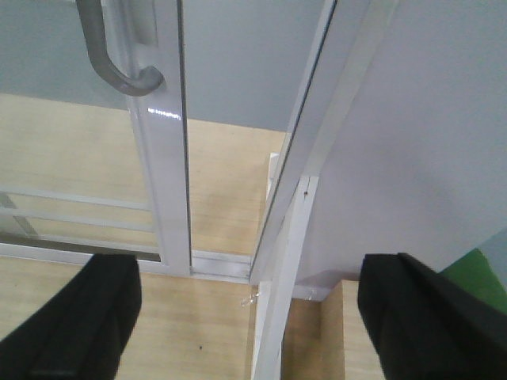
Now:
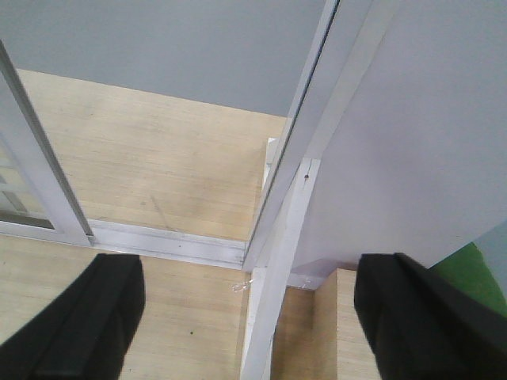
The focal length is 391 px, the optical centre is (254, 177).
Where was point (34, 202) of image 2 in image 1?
[45, 225]
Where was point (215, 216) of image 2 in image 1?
[221, 232]
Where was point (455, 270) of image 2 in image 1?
[459, 276]
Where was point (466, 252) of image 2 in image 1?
[473, 257]
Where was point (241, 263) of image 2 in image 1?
[247, 277]
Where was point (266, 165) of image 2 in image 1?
[269, 179]
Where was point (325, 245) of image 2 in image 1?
[329, 256]
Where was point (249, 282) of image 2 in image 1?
[256, 295]
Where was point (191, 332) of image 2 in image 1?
[200, 347]
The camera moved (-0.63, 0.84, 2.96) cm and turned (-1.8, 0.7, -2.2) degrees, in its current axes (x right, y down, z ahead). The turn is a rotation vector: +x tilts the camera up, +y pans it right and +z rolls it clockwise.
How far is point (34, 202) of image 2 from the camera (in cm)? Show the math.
Same point in image 1: (45, 225)
Lens distortion: small
Without the rotation = (45, 225) rotated by (1.8, -0.7, 2.2) degrees = (38, 205)
Parallax in x = 38 − 34 = 4 px, too small to triangulate
Estimated depth ≈ 94.4 cm
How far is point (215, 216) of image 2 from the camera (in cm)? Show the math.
Same point in image 1: (221, 232)
Lens distortion: small
Without the rotation = (221, 232) rotated by (1.8, -0.7, 2.2) degrees = (214, 218)
Parallax in y = 218 − 216 = 2 px, too small to triangulate
Estimated depth ≈ 117.7 cm
